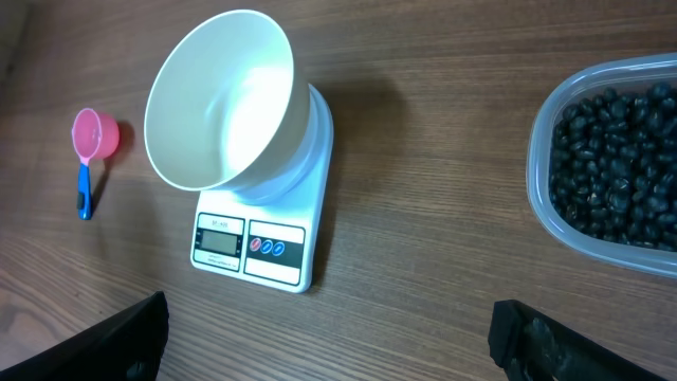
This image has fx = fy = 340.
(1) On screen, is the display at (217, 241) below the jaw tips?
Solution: No.
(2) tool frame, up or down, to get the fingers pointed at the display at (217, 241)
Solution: down
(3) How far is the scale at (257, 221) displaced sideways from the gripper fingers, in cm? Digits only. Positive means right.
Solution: -8.0
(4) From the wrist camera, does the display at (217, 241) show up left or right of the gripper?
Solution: left
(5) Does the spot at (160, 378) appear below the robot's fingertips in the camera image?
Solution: Yes.
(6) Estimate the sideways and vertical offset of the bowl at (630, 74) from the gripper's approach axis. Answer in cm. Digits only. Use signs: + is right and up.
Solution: +17.1, +5.0
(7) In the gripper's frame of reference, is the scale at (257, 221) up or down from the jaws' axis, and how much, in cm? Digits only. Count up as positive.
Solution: -10.2
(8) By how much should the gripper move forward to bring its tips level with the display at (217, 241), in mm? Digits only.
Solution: 238
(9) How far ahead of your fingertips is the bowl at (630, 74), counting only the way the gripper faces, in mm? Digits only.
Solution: 137
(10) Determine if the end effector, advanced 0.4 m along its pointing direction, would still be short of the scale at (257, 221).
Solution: No.
